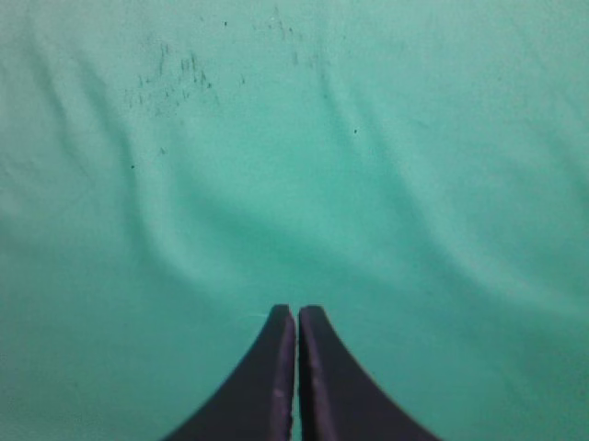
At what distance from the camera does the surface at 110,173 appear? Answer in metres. Looks like 0.280 m.
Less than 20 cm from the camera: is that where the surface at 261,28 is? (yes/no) No.
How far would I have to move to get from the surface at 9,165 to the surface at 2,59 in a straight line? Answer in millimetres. Straight line: 78 mm.
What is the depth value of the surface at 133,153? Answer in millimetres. Depth: 281 mm.
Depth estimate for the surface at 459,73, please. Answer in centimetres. About 26.7 cm from the camera.
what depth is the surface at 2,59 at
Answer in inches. It's about 12.2 in away.
